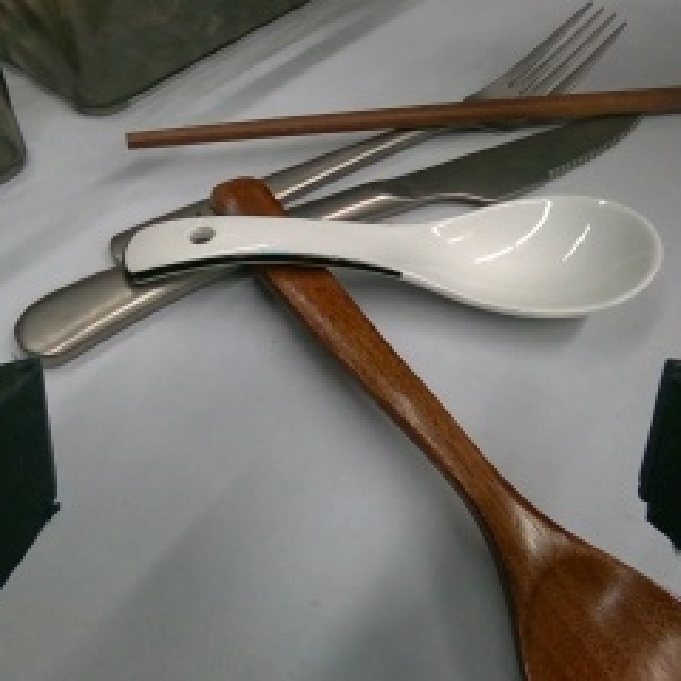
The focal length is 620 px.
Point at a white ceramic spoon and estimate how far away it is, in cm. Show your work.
Pixel: (483, 256)
Endpoints: (123, 256), (662, 256)
Apparent span = 662 - 123 = 539 px
Physical span ~ 13.4 cm
Depth = focal length * physical span / apparent span = 620 * 13.4 / 539 = 15.4 cm
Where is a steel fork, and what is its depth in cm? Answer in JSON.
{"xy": [526, 72], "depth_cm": 23.9}
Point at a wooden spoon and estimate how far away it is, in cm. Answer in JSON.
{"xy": [429, 427], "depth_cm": 12.7}
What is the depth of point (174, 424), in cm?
13.9
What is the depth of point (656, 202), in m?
0.199
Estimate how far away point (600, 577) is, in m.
0.110
